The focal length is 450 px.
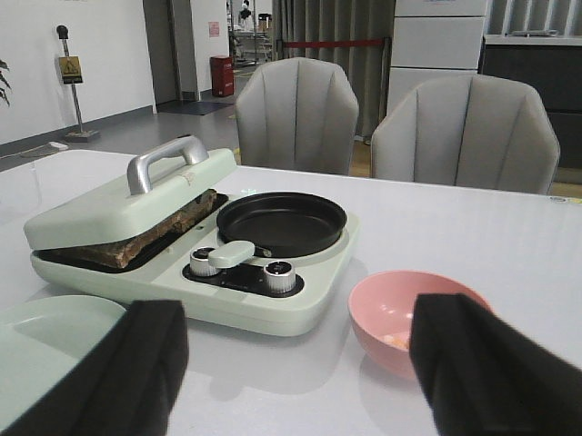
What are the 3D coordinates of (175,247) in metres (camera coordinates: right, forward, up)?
(-0.133, 0.529, -0.047)

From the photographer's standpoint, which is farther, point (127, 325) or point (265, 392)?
point (265, 392)

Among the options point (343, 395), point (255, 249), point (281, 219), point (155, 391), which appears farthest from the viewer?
point (281, 219)

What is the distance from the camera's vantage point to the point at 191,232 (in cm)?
56.7

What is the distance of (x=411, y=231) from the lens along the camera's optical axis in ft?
2.314

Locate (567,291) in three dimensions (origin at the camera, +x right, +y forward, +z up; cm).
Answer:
(33.8, 54.7, -10.2)

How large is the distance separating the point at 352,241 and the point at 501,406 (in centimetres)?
47.6

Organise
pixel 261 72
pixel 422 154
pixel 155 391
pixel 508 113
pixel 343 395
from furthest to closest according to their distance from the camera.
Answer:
pixel 261 72, pixel 422 154, pixel 508 113, pixel 343 395, pixel 155 391

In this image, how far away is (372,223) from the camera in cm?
73.1

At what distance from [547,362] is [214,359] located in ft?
1.330

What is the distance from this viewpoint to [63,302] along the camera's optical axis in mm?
499

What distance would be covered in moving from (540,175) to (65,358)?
1.112 m

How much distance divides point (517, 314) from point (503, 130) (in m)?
0.851

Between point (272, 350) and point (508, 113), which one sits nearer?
point (272, 350)

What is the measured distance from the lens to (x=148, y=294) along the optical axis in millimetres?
465

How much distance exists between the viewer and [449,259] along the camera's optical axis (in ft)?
2.042

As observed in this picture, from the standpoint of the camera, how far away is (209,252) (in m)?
0.473

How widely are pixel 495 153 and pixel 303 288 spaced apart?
99.1 centimetres

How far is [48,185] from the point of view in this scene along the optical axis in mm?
905

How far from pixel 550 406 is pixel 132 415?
6.2 cm

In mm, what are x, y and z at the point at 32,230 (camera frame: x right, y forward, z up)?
(-282, 497, -25)

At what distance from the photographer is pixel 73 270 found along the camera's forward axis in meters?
0.493

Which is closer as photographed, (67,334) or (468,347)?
(468,347)
